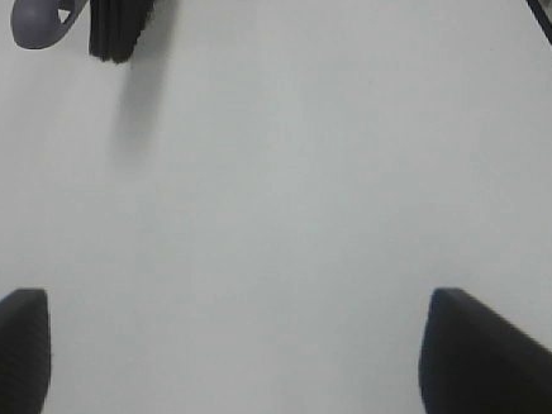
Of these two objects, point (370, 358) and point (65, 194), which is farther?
point (65, 194)

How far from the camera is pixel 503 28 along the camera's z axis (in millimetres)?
577

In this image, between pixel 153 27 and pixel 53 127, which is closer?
pixel 53 127

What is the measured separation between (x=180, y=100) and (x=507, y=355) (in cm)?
42.2

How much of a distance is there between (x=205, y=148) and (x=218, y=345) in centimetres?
15.3

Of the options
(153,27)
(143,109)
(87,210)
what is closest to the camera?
(87,210)

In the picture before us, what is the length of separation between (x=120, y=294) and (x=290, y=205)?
0.424 feet

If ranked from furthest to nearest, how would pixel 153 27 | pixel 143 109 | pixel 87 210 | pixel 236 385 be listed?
1. pixel 153 27
2. pixel 143 109
3. pixel 87 210
4. pixel 236 385

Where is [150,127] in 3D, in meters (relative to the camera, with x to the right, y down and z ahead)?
(-0.095, -0.060, 0.470)

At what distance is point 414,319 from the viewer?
397 mm

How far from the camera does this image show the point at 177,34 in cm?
53.5

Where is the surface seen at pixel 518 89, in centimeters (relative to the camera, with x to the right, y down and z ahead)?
(19.8, -9.7, 53.1)

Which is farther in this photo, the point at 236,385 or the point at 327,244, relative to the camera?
the point at 327,244

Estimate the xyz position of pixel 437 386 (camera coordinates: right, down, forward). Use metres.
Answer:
(0.028, 0.032, 0.117)

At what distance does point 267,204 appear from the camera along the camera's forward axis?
438mm

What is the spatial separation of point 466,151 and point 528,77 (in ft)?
0.360

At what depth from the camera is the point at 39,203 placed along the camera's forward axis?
0.421 m

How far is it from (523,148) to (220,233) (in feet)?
0.793

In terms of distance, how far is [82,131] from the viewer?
18.18 inches

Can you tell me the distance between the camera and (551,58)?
55.8 cm

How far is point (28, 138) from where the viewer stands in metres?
0.453

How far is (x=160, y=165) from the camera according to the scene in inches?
17.70

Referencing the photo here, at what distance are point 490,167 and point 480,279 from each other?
99mm
